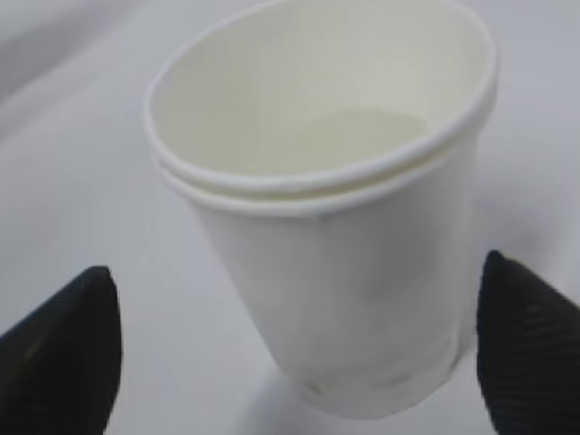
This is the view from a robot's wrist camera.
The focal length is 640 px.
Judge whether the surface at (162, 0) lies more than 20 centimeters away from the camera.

Yes

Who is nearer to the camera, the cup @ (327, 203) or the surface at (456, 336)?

The cup @ (327, 203)

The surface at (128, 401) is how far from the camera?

19.0 centimeters

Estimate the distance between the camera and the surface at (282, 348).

16.8 centimeters

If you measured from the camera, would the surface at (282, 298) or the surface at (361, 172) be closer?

The surface at (361, 172)

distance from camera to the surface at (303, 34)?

17.1 centimeters

